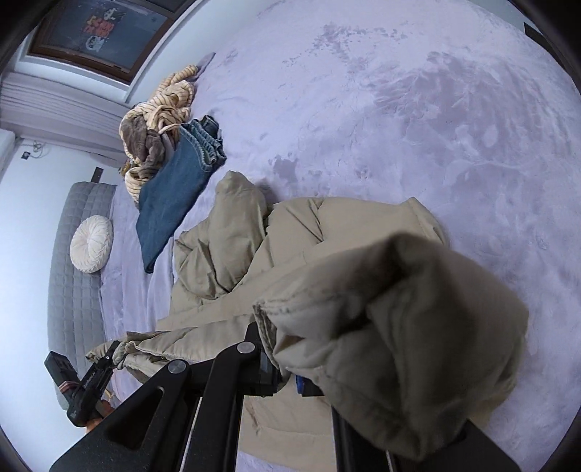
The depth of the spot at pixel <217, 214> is 249 mm.
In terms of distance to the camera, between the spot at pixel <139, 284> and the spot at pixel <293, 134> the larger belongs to the spot at pixel <139, 284>.
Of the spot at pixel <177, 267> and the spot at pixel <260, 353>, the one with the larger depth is the spot at pixel <177, 267>.
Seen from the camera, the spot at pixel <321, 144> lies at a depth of 255 mm.
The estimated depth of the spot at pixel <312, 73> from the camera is 321 mm.
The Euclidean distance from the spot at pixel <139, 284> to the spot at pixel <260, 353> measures 714 mm.
